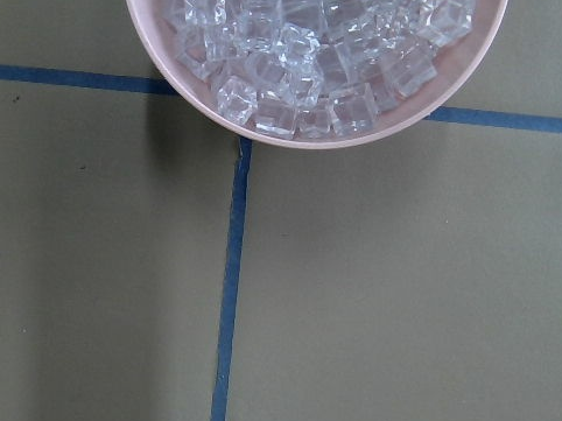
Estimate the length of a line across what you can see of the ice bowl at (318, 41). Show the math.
Real size ~ 17.0 cm
Edge pixels: (152, 60), (480, 60)
Size in the image = 480 - 152 = 328 px
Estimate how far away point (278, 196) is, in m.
0.376
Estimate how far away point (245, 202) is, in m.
0.376
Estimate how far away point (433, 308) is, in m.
0.379
